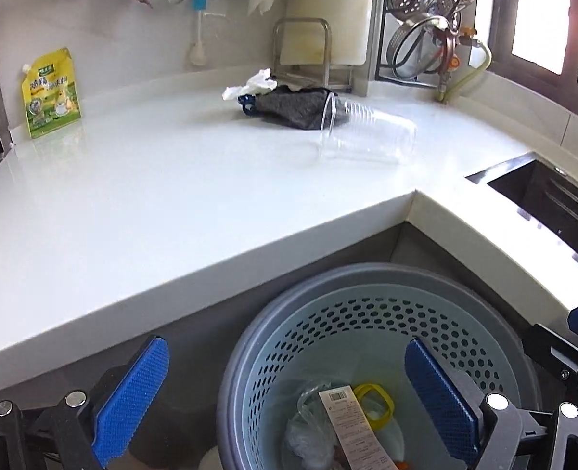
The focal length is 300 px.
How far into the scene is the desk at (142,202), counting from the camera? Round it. 9 inches.
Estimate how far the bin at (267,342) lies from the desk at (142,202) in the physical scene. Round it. 6 inches.
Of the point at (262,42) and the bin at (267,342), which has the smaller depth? The bin at (267,342).
